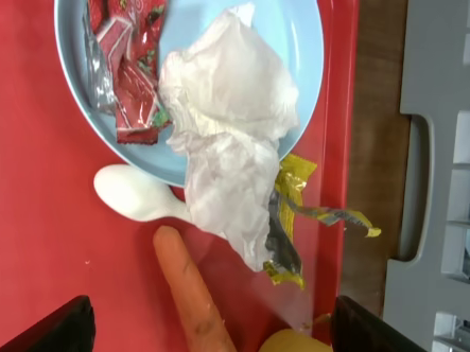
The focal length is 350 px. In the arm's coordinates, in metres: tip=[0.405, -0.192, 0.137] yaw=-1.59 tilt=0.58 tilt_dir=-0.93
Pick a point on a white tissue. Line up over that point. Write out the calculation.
White tissue: at (228, 90)
Where the gripper would land: (112, 220)
Error right in the image ≈ 0.058 m
Error up in the image ≈ 0.079 m
Image right, in the arm's axes = (cos(yaw), sin(yaw)) = (cos(-1.59), sin(-1.59)) = (-0.019, -1.000)
Image up, in the arm's axes = (-sin(yaw), cos(yaw)) = (1.000, -0.019)
Move = error right * image right + error up * image up = 0.058 * (-0.019, -1.000) + 0.079 * (1.000, -0.019) = (0.078, -0.060) m
New position = tip + move = (0.405, -0.192) + (0.078, -0.060) = (0.483, -0.252) m
Length of the move = sqrt(0.078^2 + (-0.060)^2) = 0.098 m
Already lined up (within 0.02 m)? 0.098 >= 0.02, so no
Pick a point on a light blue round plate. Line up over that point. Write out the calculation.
Light blue round plate: at (286, 21)
Where the gripper would land: (112, 220)
Error right in the image ≈ 0.128 m
Error up in the image ≈ 0.141 m
Image right, in the arm's axes = (cos(yaw), sin(yaw)) = (cos(-1.59), sin(-1.59)) = (-0.019, -1.000)
Image up, in the arm's axes = (-sin(yaw), cos(yaw)) = (1.000, -0.019)
Move = error right * image right + error up * image up = 0.128 * (-0.019, -1.000) + 0.141 * (1.000, -0.019) = (0.139, -0.131) m
New position = tip + move = (0.405, -0.192) + (0.139, -0.131) = (0.544, -0.323) m
Length of the move = sqrt(0.139^2 + (-0.131)^2) = 0.191 m
Already lined up (within 0.02 m)? 0.191 >= 0.02, so no
